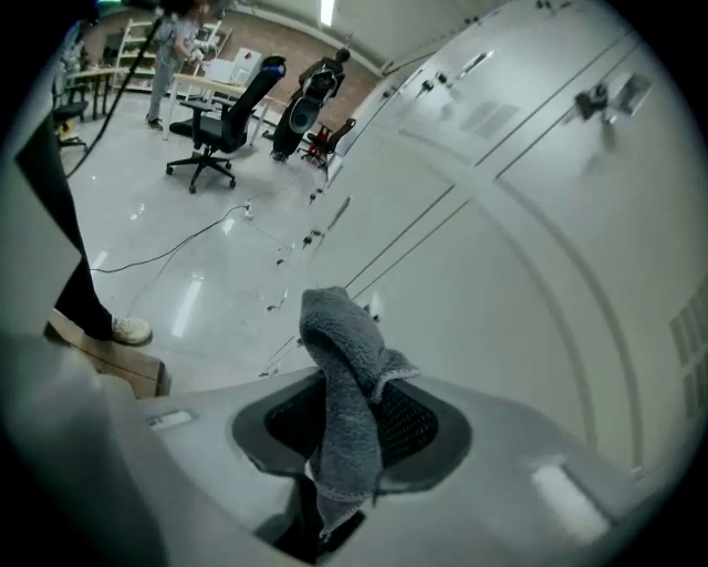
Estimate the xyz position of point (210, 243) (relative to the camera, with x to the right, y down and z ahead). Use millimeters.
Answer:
(-906, -262, 851)

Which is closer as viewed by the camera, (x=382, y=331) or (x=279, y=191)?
(x=382, y=331)

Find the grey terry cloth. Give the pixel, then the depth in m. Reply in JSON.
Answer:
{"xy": [337, 364], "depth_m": 0.093}

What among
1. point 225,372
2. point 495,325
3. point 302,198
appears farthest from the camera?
point 302,198

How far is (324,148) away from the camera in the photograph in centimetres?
281.9

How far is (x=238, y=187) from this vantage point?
124.0cm

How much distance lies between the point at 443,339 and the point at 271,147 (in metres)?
3.424

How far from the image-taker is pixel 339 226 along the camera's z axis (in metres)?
0.377

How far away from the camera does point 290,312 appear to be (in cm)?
51.4

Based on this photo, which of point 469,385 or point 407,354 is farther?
point 407,354

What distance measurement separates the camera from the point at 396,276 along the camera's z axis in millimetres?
190

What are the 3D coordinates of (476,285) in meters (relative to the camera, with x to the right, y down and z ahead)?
(0.097, 0.001, 0.114)

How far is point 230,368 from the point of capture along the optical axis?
0.605 meters

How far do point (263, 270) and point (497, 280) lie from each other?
44.67 inches

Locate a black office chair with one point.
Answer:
(226,120)

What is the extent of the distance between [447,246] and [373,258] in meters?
0.110

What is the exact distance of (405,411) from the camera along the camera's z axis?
67mm

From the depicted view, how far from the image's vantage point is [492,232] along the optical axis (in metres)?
0.110
